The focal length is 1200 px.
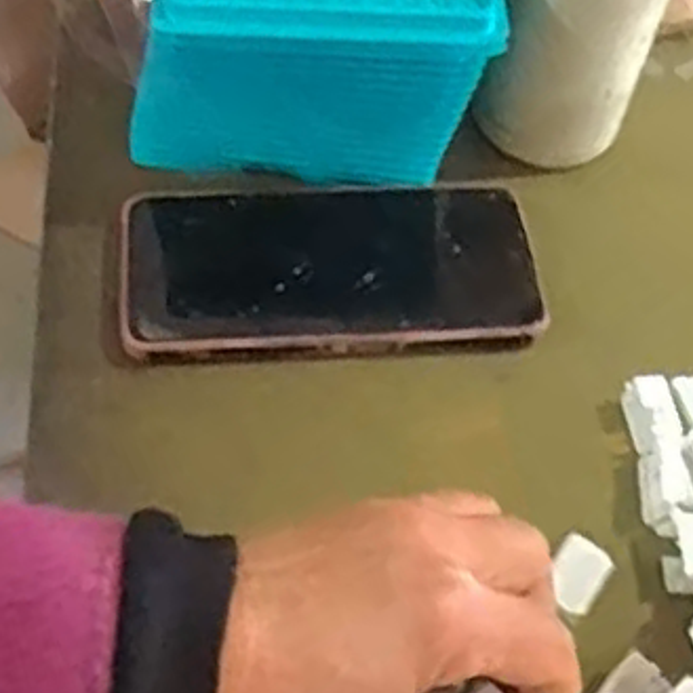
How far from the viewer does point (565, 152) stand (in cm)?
52.7

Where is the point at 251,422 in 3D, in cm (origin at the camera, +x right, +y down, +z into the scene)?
(-3.6, 2.9, 46.3)

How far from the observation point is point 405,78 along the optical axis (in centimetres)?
46.1

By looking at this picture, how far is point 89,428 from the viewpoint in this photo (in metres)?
0.45

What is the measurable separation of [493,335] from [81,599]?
0.21 meters

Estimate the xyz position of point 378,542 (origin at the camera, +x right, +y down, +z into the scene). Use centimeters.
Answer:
(0.9, 5.4, 33.9)

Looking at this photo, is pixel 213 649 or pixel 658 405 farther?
pixel 658 405

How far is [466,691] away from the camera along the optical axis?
0.39 m

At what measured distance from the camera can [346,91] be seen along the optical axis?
0.47 m

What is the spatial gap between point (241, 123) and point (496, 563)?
0.21m

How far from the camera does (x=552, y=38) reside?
468mm

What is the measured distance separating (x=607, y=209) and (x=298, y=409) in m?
0.18

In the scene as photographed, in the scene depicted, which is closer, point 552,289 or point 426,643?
point 426,643

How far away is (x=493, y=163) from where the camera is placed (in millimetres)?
536

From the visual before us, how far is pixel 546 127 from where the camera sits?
0.51 meters

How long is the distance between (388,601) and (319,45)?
21.6 cm

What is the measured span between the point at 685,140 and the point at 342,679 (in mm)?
345

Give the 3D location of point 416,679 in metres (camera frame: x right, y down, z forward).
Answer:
(0.018, 0.087, 0.325)

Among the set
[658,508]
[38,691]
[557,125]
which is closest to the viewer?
[38,691]

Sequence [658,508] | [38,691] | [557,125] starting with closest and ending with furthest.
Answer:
1. [38,691]
2. [658,508]
3. [557,125]

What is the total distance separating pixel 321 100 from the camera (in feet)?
1.54
